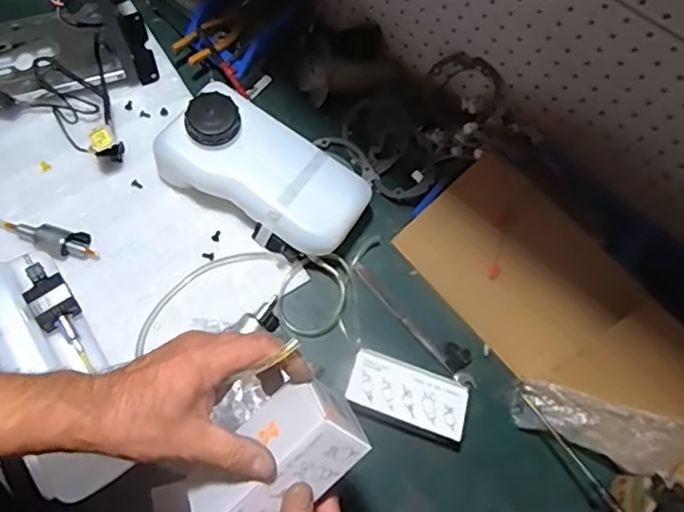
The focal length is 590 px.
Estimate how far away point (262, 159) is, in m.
0.69
